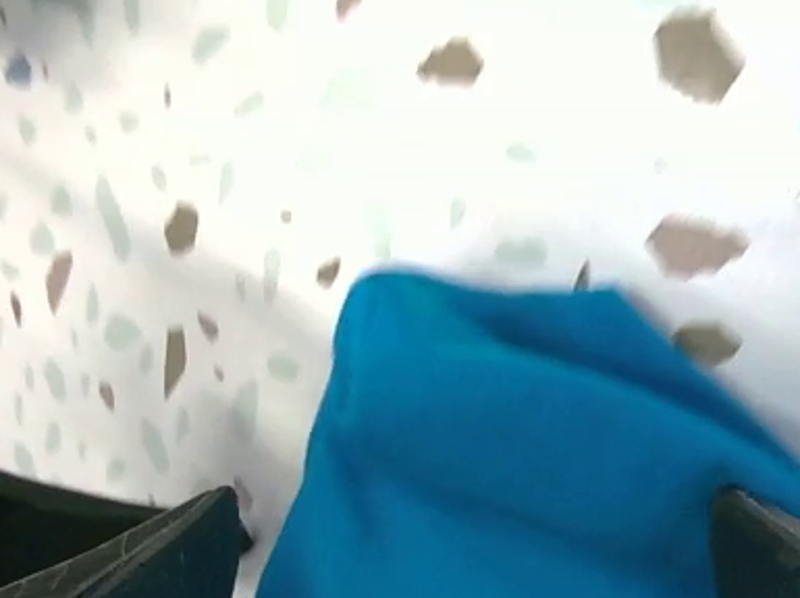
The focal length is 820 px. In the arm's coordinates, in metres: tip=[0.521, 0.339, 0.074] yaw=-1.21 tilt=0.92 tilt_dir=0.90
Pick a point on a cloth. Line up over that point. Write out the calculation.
Cloth: pixel (489, 580)
Spot straight below the gripper: (542, 484)
Error right in the image ≈ -0.015 m
Error up in the image ≈ -0.024 m
Image right, in the arm's axes = (cos(yaw), sin(yaw)) = (cos(-1.21), sin(-1.21)) = (0.353, -0.936)
Image up, in the arm's axes = (-sin(yaw), cos(yaw)) = (0.936, 0.353)
Move = error right × image right + error up × image up = -0.015 × (0.353, -0.936) + (-0.024) × (0.936, 0.353) = (-0.028, 0.006) m
Goal = tip + move = (0.521, 0.339) + (-0.028, 0.006) = (0.493, 0.345) m
Distance to move = √((-0.028)² + 0.006²) = 0.029 m
Already lined up (within 0.02 m)? 0.029 ≥ 0.02, so no
